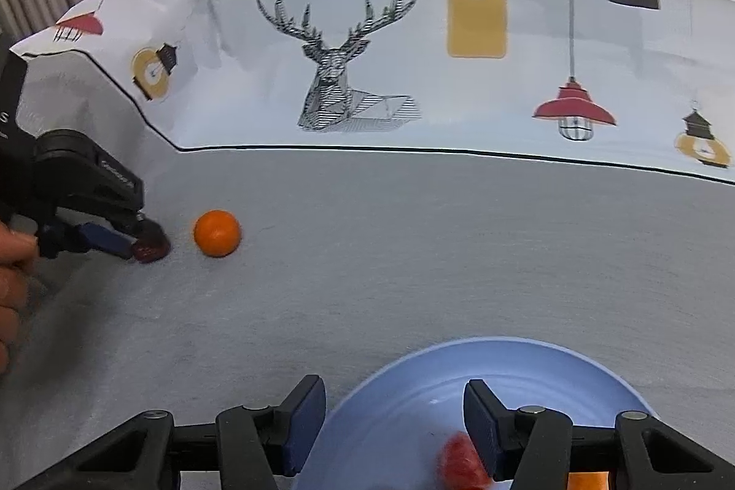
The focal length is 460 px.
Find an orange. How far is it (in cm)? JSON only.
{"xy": [216, 233], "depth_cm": 33.3}
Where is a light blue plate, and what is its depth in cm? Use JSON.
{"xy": [522, 360], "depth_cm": 24.9}
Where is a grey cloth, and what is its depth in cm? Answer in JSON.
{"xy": [460, 250], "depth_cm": 33.1}
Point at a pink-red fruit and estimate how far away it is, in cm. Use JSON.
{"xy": [457, 461], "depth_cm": 20.7}
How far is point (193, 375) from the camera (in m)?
0.285
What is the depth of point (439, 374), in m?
0.254
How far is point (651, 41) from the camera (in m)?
0.376
